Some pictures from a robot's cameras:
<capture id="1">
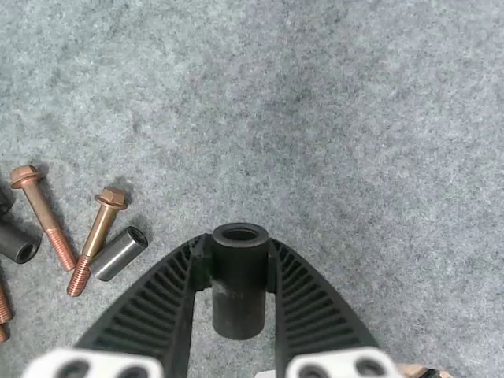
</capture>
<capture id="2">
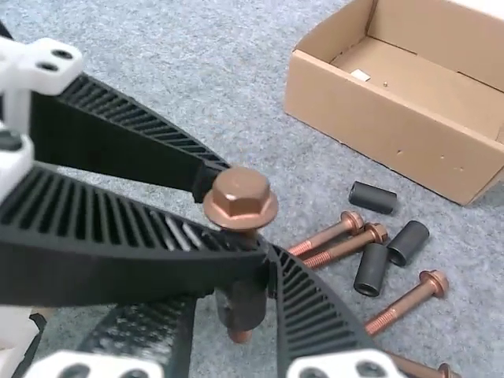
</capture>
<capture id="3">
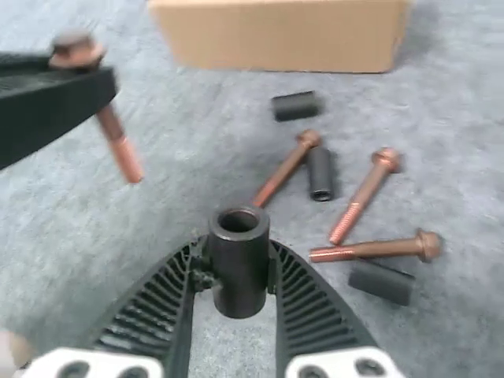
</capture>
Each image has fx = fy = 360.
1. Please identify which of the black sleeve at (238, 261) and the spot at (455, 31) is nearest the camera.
black sleeve at (238, 261)
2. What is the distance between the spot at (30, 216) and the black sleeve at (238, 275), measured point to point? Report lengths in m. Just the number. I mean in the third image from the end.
0.188
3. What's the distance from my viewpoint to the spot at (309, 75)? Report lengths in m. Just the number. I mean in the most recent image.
0.294
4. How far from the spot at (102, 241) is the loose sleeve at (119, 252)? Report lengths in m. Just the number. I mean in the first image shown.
0.019
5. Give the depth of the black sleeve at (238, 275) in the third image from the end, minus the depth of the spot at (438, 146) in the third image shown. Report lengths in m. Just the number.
-0.123
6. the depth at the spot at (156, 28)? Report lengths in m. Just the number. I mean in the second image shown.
0.418
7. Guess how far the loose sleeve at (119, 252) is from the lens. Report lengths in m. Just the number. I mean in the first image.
0.217
